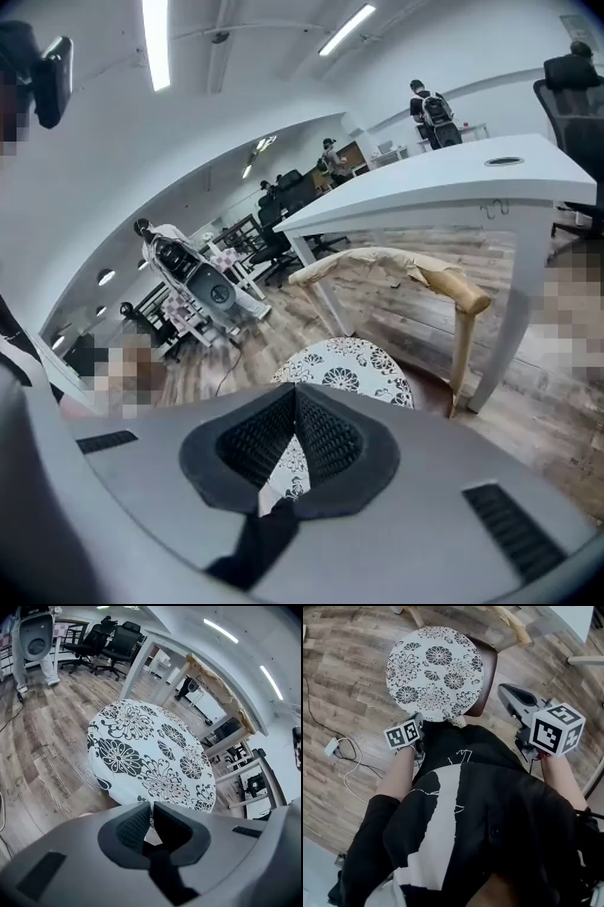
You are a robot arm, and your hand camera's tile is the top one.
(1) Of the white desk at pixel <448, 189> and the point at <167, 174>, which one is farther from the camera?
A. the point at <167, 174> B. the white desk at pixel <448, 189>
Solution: A
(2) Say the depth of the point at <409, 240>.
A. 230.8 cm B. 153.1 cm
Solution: B
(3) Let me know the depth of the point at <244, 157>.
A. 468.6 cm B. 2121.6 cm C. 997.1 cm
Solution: A
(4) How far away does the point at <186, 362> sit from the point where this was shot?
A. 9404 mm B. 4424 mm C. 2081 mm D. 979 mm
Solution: C
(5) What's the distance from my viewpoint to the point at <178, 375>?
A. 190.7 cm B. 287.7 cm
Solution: A
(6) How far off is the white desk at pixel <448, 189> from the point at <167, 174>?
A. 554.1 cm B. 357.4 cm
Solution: B
